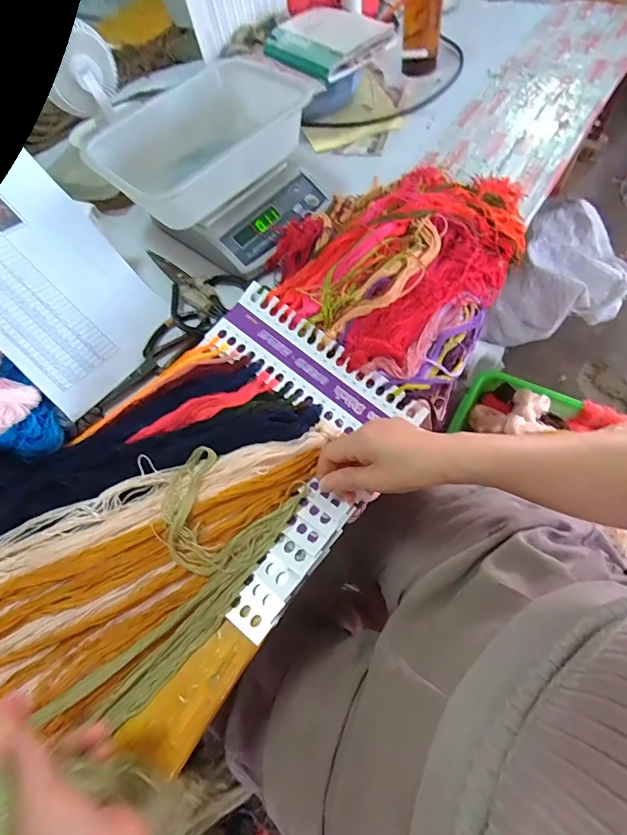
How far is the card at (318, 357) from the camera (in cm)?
46.6
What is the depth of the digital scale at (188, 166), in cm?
60.3
